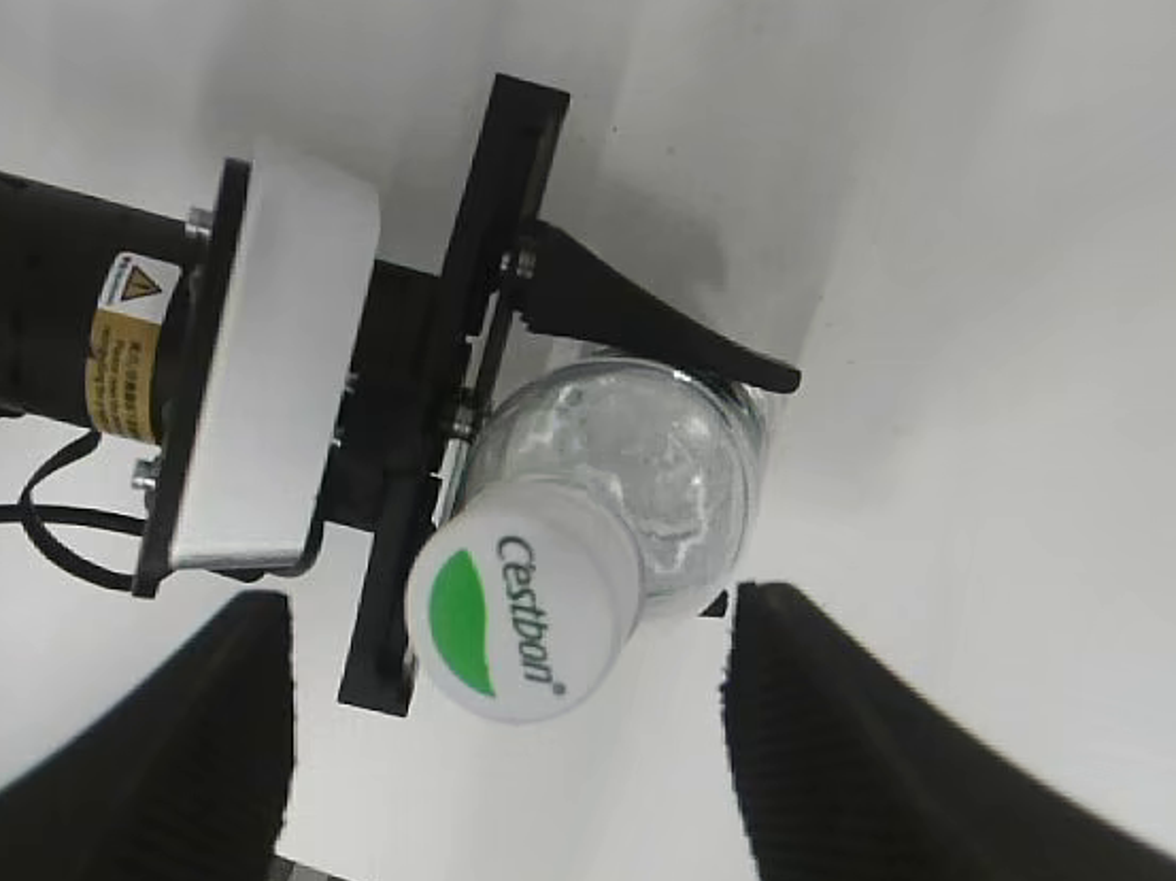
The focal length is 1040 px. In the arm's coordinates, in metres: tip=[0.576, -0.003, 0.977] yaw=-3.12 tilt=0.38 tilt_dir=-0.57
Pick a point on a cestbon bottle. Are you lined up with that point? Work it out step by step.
Cestbon bottle: pixel (658, 473)
Spot straight below the gripper: (560, 597)
Error right in the image ~ 0.002 m
Error up in the image ~ 0.002 m
Image right, in the arm's axes = (cos(yaw), sin(yaw)) = (cos(-3.12), sin(-3.12)) = (-1.000, -0.022)
Image up, in the arm's axes = (-sin(yaw), cos(yaw)) = (0.022, -1.000)
Move = error right * image right + error up * image up = 0.002 * (-1.000, -0.022) + 0.002 * (0.022, -1.000) = (-0.002, -0.002) m
Goal = tip + move = (0.576, -0.003) + (-0.002, -0.002) = (0.574, -0.005) m
Length of the move = sqrt((-0.002)**2 + (-0.002)**2) = 0.003 m
Lined up (within 0.02 m)? 0.003 < 0.02, so yes
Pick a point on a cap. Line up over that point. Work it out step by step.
Cap: pixel (515, 603)
Spot straight below the gripper: (560, 597)
Error right in the image ~ -0.007 m
Error up in the image ~ -0.002 m
Image right, in the arm's axes = (cos(yaw), sin(yaw)) = (cos(-3.12), sin(-3.12)) = (-1.000, -0.022)
Image up, in the arm's axes = (-sin(yaw), cos(yaw)) = (0.022, -1.000)
Move = error right * image right + error up * image up = -0.007 * (-1.000, -0.022) + (-0.002) * (0.022, -1.000) = (0.007, 0.002) m
Goal = tip + move = (0.576, -0.003) + (0.007, 0.002) = (0.583, -0.001) m
Length of the move = sqrt(0.007**2 + 0.002**2) = 0.007 m
Already lined up (within 0.02 m)? 0.007 < 0.02, so yes
